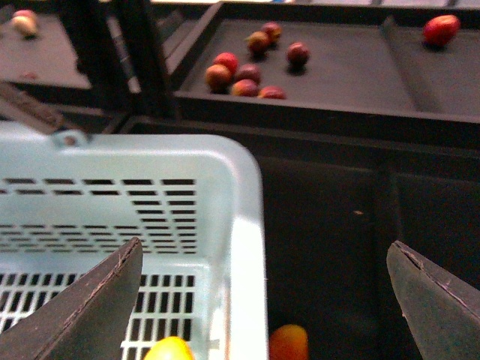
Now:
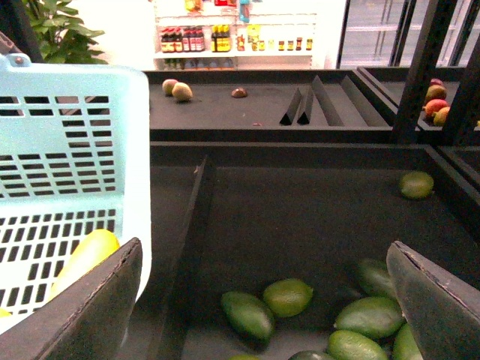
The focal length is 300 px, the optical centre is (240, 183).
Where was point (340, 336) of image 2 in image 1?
out of view
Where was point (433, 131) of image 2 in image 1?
out of view
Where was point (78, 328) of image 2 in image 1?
on the gripper
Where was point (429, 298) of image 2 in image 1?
on the gripper
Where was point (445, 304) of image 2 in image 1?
on the gripper
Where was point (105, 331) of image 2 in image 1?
on the gripper
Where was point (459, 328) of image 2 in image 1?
on the gripper
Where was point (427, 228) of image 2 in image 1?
out of view
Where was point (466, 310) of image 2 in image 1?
on the gripper
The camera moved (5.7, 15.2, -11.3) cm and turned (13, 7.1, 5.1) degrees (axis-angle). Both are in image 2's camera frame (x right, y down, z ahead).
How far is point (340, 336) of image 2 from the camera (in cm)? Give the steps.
In image 1: out of view, so can't triangulate
Depth: about 41.5 cm
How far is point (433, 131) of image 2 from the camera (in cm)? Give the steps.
In image 1: out of view, so can't triangulate
Depth: about 85.6 cm
